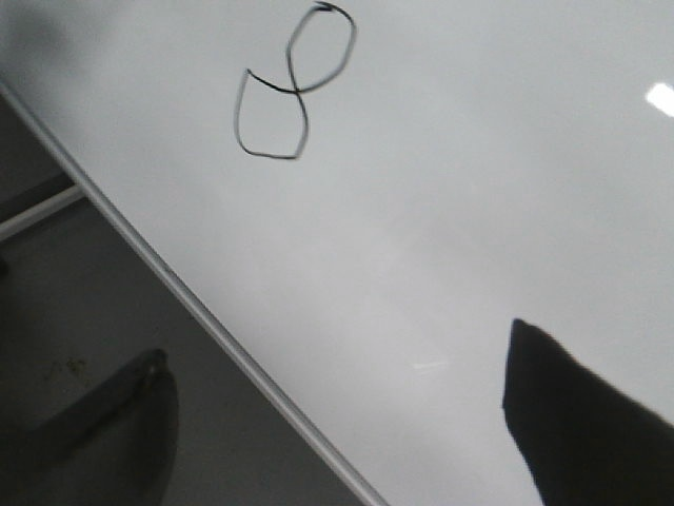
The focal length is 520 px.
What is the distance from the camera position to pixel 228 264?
0.45 meters

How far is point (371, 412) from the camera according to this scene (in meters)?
0.39

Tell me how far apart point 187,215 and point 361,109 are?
0.19m

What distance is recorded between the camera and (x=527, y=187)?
30.9 centimetres

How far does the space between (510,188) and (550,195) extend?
0.02 meters

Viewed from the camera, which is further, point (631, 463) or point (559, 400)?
point (559, 400)

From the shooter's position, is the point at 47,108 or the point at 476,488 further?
the point at 47,108

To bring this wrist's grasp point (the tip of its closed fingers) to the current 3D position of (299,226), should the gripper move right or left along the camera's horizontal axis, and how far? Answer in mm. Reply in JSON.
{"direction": "left", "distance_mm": 29}

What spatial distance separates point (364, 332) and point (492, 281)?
10.3cm

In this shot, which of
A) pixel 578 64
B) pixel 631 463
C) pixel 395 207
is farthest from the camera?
pixel 395 207

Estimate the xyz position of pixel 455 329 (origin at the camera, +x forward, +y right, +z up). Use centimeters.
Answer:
(34.6, 8.1, -5.9)

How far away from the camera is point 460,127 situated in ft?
1.06

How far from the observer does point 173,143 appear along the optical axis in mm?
454

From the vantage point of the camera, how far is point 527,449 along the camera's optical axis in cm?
10.8

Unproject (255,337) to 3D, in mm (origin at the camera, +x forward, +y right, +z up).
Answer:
(445, -67, -83)

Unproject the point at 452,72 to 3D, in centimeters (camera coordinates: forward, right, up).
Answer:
(32.2, 7.3, 10.4)

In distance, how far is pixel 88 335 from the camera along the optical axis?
1.09 meters

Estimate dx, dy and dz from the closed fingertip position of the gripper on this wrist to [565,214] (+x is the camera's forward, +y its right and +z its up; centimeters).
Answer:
(18.4, 13.0, 4.7)

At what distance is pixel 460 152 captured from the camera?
0.33 meters

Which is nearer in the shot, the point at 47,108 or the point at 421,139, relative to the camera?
the point at 421,139

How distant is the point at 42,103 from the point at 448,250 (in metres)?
0.45

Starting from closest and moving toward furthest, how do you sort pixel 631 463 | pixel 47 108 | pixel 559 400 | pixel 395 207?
pixel 631 463 → pixel 559 400 → pixel 395 207 → pixel 47 108

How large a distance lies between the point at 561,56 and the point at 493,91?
1.57 inches

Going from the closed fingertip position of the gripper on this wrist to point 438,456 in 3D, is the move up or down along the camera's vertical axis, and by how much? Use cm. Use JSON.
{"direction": "down", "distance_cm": 12.1}

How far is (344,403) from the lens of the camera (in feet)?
1.33

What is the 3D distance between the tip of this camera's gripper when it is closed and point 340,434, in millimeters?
323

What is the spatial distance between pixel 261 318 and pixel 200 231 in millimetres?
95
